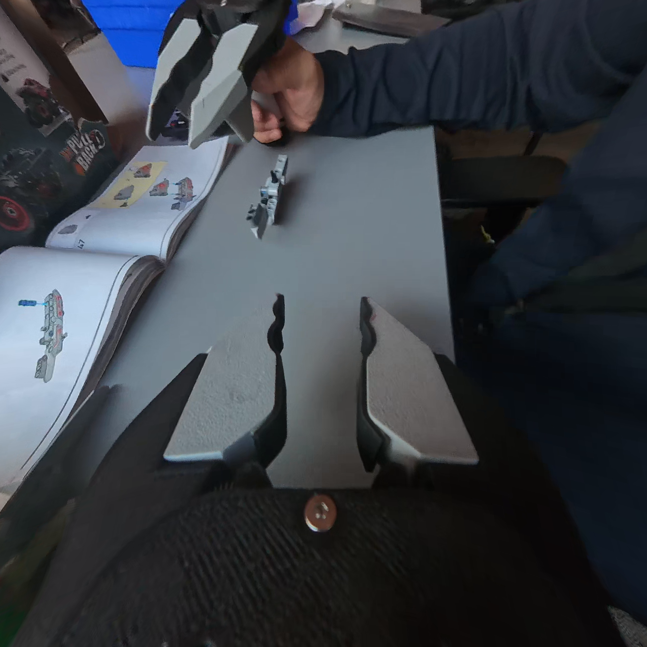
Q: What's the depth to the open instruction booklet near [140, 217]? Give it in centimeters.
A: 26.4 cm or so.
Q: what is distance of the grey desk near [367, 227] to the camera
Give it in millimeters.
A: Its depth is about 245 mm.
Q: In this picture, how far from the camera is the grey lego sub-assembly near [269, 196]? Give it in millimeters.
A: 242 mm from the camera.
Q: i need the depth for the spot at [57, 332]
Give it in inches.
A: About 7.7 in from the camera.
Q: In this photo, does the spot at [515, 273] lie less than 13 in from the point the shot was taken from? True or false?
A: true
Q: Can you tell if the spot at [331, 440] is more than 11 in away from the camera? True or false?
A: false
